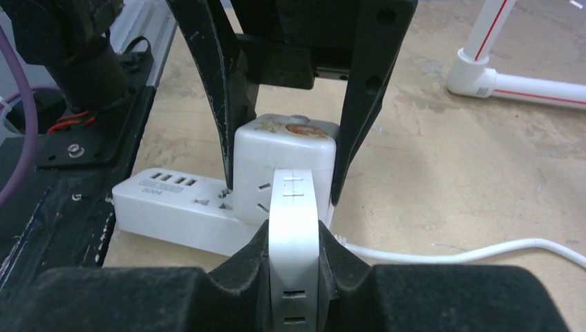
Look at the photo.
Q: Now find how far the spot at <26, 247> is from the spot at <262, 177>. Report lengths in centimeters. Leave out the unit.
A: 20.8
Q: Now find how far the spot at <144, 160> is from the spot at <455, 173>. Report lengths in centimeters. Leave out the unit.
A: 30.0
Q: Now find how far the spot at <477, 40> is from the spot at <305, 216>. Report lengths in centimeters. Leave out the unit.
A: 31.2
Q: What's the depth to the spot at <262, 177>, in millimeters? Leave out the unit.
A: 166
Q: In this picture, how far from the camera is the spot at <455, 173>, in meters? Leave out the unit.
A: 0.283
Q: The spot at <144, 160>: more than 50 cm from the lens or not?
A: nope
